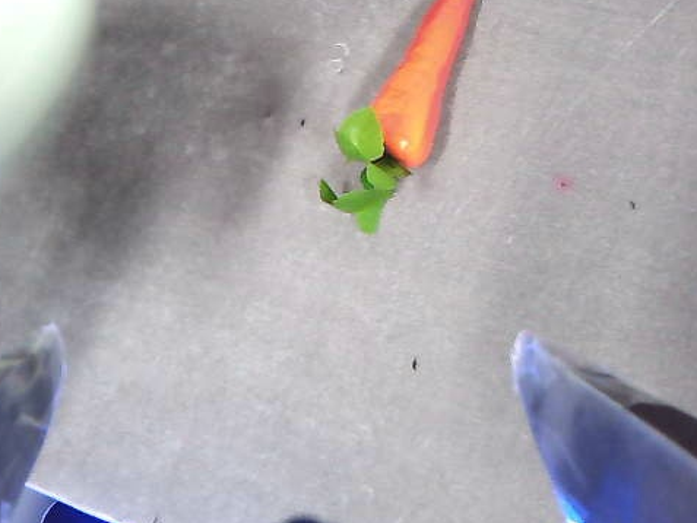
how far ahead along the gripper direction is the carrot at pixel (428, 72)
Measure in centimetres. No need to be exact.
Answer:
27
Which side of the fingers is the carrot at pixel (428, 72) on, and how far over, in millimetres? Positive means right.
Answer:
+79
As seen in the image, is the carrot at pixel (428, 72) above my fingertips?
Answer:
yes
